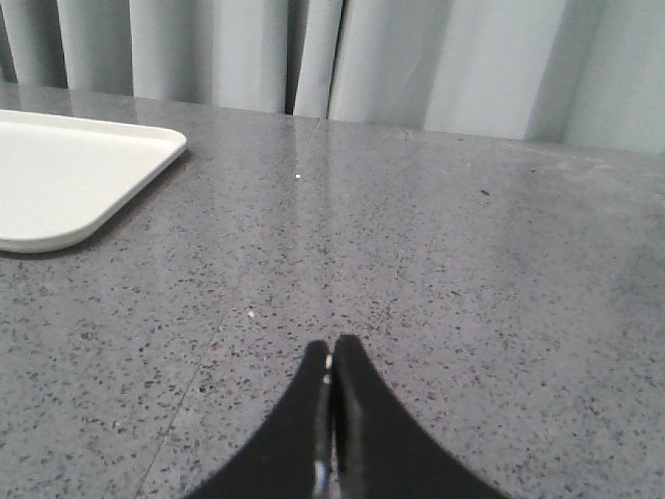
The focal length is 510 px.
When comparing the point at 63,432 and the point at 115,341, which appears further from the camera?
the point at 115,341

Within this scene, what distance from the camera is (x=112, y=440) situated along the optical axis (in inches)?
7.36

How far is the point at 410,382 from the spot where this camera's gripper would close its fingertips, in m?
0.119

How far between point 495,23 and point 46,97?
0.512 m

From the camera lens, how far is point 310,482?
6.3 centimetres

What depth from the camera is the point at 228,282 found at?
0.284 meters

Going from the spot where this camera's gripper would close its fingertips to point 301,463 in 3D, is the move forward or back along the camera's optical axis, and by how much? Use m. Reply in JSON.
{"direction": "back", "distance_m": 0.048}

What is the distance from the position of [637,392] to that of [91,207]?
1.093ft

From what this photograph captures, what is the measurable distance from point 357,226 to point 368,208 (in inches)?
1.34

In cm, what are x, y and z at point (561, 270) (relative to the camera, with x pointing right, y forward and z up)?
(14.9, 33.0, -2.1)

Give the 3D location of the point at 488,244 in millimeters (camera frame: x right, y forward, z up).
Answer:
(110, 353, -5)

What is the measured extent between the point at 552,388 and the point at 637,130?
1.637 ft

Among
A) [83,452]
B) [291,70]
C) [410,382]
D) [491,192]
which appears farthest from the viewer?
[291,70]

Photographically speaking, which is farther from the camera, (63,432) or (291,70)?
(291,70)

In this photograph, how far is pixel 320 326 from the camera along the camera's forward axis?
255 millimetres

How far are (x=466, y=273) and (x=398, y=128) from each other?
12.93 inches

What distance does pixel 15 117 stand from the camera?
0.481m

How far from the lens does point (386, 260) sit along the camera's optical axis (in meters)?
0.321

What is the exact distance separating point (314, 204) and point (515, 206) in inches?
6.61

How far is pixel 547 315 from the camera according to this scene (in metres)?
0.283

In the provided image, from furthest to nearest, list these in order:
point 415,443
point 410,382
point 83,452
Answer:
1. point 410,382
2. point 83,452
3. point 415,443

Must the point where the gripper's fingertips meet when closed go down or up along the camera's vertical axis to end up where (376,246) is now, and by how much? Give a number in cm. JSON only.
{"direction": "up", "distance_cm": 2.6}

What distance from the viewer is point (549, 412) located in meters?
0.219

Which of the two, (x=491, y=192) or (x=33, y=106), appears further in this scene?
(x=33, y=106)

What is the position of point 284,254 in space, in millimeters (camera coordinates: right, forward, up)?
(-28, 316, -10)

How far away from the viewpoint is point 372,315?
0.268 meters

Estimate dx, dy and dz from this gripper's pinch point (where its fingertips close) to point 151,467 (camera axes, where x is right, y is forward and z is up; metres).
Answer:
(-0.065, 0.062, -0.048)
